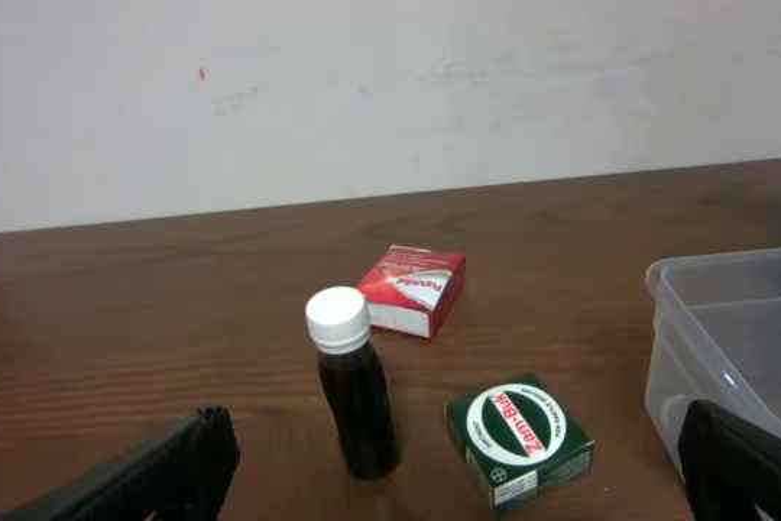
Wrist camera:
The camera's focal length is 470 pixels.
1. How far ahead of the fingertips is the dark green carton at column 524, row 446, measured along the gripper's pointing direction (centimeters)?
11.1
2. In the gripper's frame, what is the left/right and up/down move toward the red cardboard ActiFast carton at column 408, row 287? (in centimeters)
3.0 left, 11.0 down
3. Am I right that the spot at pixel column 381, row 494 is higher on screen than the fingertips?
no
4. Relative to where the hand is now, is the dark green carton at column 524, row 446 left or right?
right
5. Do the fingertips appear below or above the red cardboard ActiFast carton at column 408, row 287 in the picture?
below
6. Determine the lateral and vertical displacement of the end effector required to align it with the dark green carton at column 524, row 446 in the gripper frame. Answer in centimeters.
4.2 right, 12.7 down
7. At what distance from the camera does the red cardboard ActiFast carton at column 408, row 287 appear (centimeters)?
37.2
